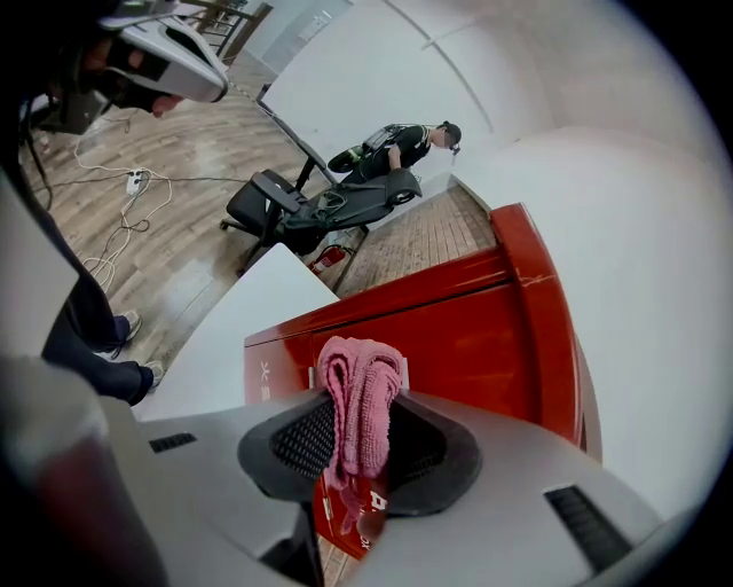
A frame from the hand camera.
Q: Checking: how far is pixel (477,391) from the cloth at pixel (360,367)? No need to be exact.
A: Roughly 7 cm
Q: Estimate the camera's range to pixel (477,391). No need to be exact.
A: Roughly 8 cm
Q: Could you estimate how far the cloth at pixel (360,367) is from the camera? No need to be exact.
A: Roughly 9 cm
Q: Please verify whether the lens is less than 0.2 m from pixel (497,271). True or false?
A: True
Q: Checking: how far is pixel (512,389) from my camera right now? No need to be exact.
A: Roughly 7 cm
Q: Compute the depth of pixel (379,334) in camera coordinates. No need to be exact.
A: Roughly 14 cm
